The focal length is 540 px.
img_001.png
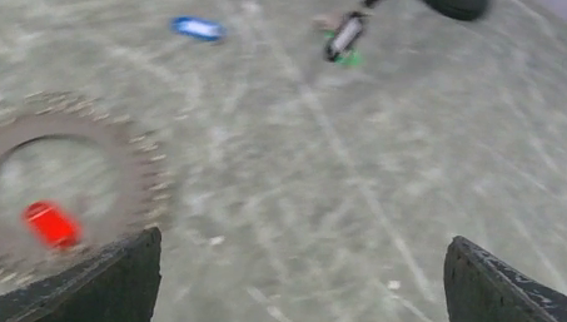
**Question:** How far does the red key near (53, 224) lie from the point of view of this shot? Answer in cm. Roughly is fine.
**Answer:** 38

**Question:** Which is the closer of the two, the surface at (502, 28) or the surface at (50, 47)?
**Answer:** surface at (50, 47)

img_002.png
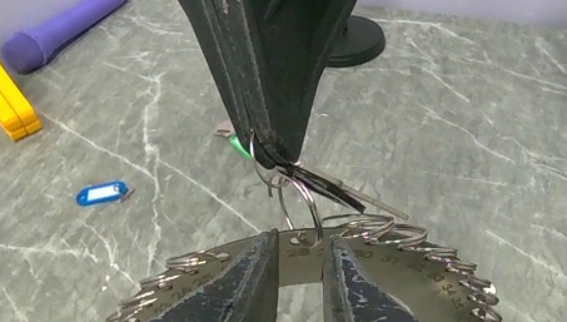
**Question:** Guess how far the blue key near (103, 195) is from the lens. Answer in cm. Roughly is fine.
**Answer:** 53

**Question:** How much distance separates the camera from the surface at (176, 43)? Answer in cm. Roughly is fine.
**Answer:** 75

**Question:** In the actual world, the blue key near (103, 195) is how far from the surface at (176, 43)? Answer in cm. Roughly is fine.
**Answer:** 29

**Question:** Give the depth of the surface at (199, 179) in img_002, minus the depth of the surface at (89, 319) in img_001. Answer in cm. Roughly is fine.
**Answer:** 43

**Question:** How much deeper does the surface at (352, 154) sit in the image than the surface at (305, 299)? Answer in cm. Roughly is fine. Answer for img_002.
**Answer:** 12

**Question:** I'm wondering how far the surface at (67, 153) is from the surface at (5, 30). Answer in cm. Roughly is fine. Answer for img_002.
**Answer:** 24

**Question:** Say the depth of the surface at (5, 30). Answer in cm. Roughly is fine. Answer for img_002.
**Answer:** 72

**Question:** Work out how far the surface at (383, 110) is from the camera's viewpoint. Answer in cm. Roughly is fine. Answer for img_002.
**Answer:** 58

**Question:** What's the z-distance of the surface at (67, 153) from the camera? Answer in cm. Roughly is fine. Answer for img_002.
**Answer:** 59

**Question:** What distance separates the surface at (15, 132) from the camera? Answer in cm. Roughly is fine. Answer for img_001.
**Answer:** 43

